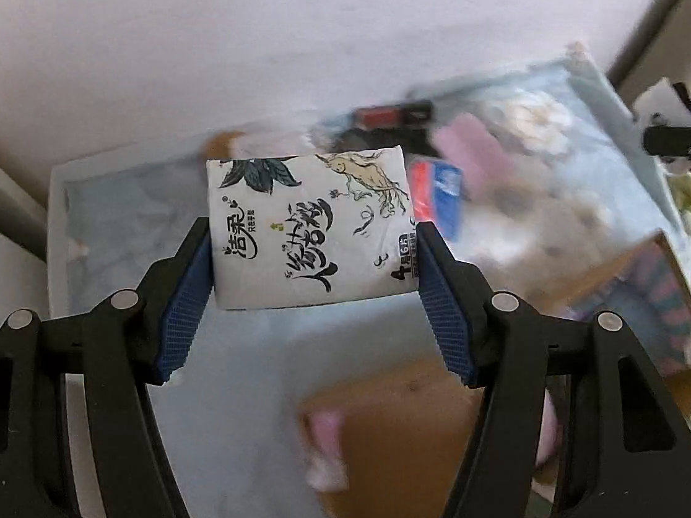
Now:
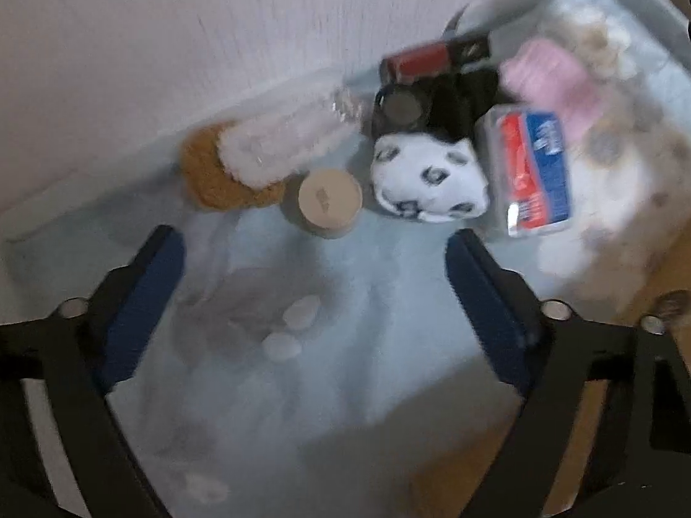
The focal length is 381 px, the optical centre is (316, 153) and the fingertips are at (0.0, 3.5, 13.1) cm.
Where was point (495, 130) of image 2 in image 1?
[409, 170]
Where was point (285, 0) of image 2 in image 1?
[287, 71]
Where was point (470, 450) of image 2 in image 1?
[349, 387]
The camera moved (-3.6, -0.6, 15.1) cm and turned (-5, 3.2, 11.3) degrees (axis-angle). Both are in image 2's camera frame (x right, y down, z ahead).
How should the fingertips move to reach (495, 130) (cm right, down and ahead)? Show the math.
Match in image 1: (409, 170)
Lens distortion: too large to triangulate
Estimated depth ~ 19.6 cm
Right of the camera ~ 10.0 cm
Down from the camera ~ -1.3 cm
Offset = (right, down, depth) - fingertips = (10.0, -1.3, 19.6) - (0.0, 3.5, 13.1) = (10.0, -4.8, 6.5) cm
Would the fingertips close on that exact spot? no
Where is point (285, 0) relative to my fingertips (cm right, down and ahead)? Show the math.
Match in image 1: (287, 71)
Lens distortion: too large to triangulate
Estimated depth ~ 15.5 cm
Right of the camera ~ -1.3 cm
Down from the camera ~ -6.6 cm
Offset = (right, down, depth) - fingertips = (-1.3, -6.6, 15.5) - (0.0, 3.5, 13.1) = (-1.3, -10.1, 2.4) cm
Would the fingertips close on that exact spot? no
